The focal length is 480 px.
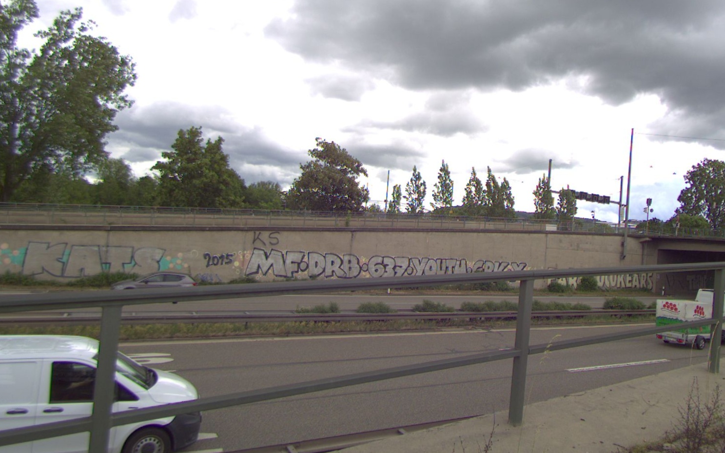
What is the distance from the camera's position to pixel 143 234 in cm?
3081

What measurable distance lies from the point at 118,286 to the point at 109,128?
16902 millimetres

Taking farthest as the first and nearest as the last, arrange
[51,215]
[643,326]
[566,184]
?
[566,184]
[51,215]
[643,326]

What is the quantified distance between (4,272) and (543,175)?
57492mm

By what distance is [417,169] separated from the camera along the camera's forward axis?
6153 cm

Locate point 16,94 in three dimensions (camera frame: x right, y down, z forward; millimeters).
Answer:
(-24678, -9079, 36287)

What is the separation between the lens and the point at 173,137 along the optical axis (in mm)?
40683

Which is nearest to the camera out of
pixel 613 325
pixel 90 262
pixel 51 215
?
pixel 613 325

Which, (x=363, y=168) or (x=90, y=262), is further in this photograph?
(x=363, y=168)

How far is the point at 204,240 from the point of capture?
32402 mm

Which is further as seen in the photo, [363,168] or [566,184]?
[566,184]

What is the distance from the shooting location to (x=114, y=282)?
29.9m

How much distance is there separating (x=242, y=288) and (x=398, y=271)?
12.9 m

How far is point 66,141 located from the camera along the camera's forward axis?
3774cm

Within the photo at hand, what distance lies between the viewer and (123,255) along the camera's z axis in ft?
99.7

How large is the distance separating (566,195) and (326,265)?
43.1m

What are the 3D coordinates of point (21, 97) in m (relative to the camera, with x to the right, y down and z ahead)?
(-24.58, -9.00, 36.66)

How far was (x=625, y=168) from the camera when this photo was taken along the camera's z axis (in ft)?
175

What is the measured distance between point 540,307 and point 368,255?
597 inches

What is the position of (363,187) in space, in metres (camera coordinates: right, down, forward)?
(0.19, -3.78, 48.09)

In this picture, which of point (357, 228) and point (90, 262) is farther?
point (357, 228)

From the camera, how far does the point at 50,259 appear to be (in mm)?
28841

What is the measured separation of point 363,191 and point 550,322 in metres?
25.6
